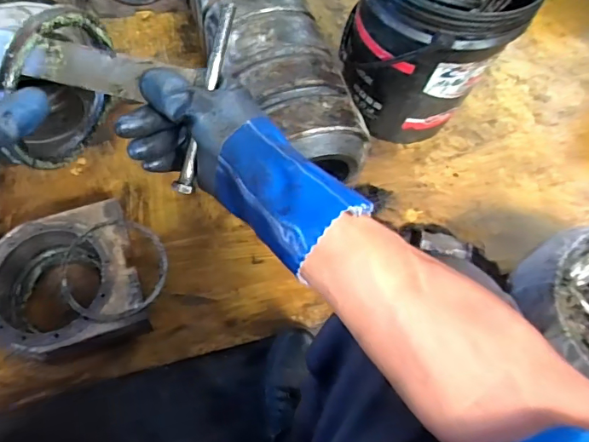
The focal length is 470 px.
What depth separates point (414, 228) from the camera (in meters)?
0.98

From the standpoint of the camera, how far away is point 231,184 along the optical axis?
34.1cm

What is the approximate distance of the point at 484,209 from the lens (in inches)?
42.26

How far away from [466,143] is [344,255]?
35.83 inches

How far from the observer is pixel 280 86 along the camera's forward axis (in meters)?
0.80

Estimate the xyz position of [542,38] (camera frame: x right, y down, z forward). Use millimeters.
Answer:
(693, -516, 1373)

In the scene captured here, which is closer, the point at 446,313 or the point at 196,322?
the point at 446,313

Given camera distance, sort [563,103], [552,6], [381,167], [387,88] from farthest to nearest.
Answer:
1. [552,6]
2. [563,103]
3. [381,167]
4. [387,88]

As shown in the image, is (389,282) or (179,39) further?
(179,39)

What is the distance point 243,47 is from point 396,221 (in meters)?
0.47

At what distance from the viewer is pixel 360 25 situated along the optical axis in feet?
2.98

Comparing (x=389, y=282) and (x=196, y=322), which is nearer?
(x=389, y=282)

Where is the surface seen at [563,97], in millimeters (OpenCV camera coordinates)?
(701, -327, 1296)

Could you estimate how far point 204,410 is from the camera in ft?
2.64

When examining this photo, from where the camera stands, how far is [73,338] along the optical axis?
2.338 ft

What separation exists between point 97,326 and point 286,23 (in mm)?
630

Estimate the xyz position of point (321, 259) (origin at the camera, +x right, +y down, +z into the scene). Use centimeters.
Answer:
(1.8, 2.6, 34.2)

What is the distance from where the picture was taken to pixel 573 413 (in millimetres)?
285

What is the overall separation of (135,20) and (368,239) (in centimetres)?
109.9

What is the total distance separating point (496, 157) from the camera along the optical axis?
1137 mm

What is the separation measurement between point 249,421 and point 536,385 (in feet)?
2.01

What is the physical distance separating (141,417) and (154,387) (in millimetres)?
49

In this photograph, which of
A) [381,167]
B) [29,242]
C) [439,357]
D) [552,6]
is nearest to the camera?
[439,357]
